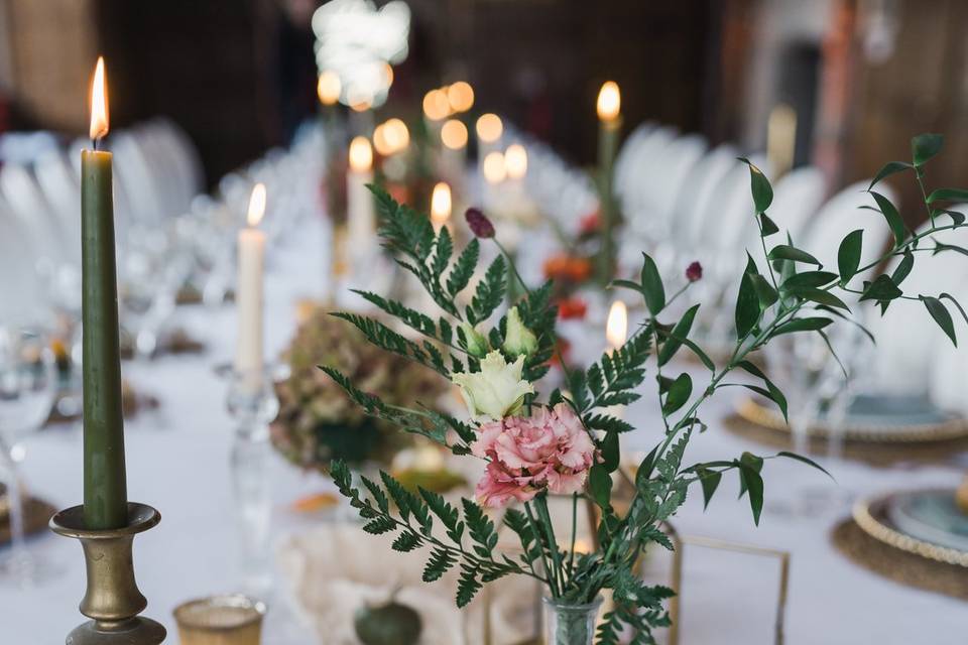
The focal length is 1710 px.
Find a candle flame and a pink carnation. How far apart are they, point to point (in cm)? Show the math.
Candle flame: at (99, 103), depth ≈ 86.3 cm
Pink carnation: at (533, 456), depth ≈ 87.7 cm
Difference in the image plane ≈ 28.3 cm
Depth difference = 87.7 - 86.3 = 1.4 cm
Total distance = √(difference in the image plane² + depth difference²) = √(28.3² + 1.4²) = 28.3 cm
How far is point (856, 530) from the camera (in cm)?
157.3
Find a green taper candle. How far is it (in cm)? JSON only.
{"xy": [101, 333], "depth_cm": 84.7}
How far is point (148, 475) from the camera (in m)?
1.786
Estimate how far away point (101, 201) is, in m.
0.839
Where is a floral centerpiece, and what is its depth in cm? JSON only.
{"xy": [331, 408], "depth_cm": 154.7}
